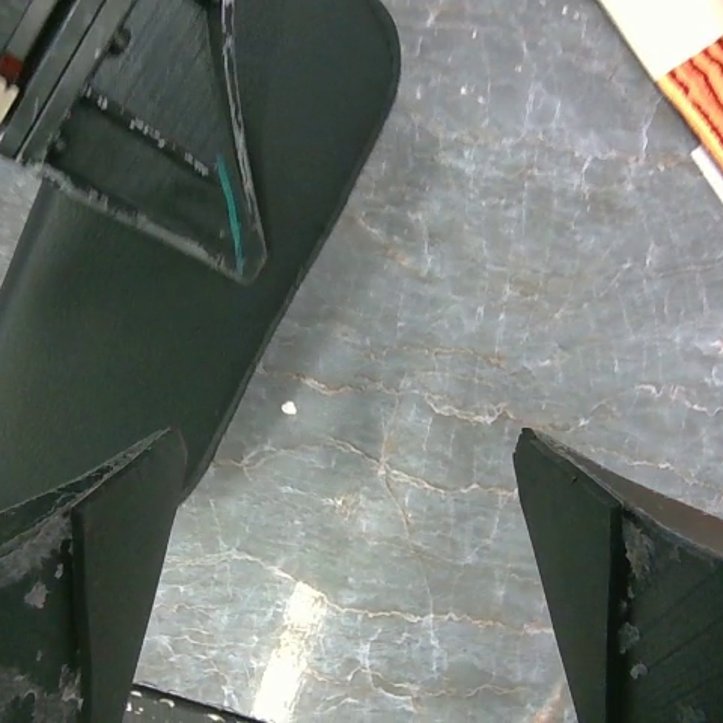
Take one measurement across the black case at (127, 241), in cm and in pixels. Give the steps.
True size ≈ 8.9 cm
Edge pixels: (38, 194), (278, 320)
Size in the image = √((278 - 38)² + (320 - 194)²) = 271 px
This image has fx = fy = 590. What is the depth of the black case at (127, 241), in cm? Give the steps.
Distance = focal length × true size / size in the image = 590 × 8.9 / 271 = 19.4 cm
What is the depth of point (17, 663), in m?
0.08
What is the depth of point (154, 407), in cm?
21.8
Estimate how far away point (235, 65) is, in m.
0.18
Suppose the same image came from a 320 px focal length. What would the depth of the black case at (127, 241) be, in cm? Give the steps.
Distance = focal length × true size / size in the image = 320 × 8.9 / 271 = 10.5 cm
